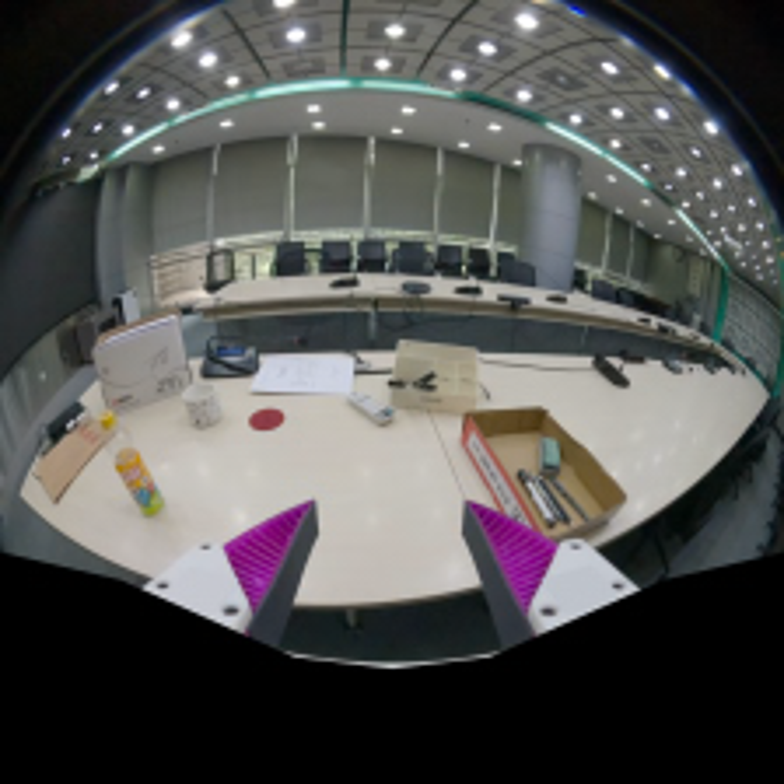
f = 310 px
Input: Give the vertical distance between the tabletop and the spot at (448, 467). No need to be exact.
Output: 0 cm
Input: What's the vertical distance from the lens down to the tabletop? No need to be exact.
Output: 42 cm
